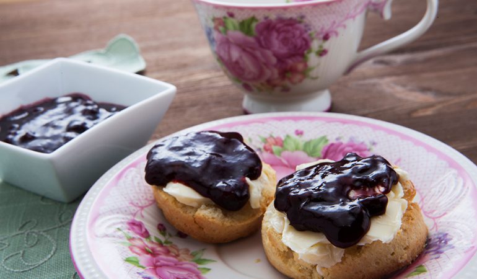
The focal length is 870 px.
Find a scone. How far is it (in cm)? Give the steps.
Pixel: (210, 185)
Opposite edges: (148, 157), (266, 209)
Apparent size = sqrt((266 - 148)**2 + (209 - 157)**2) = 129 px
True size ~ 5.5 cm
Depth = focal length * true size / apparent size = 870 * 5.5 / 129 = 37.1 cm
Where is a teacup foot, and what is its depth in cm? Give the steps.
Pixel: (288, 104)
Opposite edges: (242, 106), (331, 101)
Apparent size = sqrt((331 - 242)**2 + (106 - 101)**2) = 89 px
True size ~ 4.8 cm
Depth = focal length * true size / apparent size = 870 * 4.8 / 89 = 46.9 cm
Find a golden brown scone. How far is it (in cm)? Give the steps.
Pixel: (215, 215)
Opposite edges: (167, 220), (265, 209)
Apparent size = sqrt((265 - 167)**2 + (220 - 209)**2) = 99 px
True size ~ 4.2 cm
Depth = focal length * true size / apparent size = 870 * 4.2 / 99 = 36.9 cm
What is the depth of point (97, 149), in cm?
40.4
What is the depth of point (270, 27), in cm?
42.5
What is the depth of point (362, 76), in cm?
51.7
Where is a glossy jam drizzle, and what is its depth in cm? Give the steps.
Pixel: (337, 196)
Opposite edges: (277, 209), (397, 181)
Apparent size = sqrt((397 - 277)**2 + (209 - 181)**2) = 123 px
True size ~ 4.7 cm
Depth = focal length * true size / apparent size = 870 * 4.7 / 123 = 33.2 cm
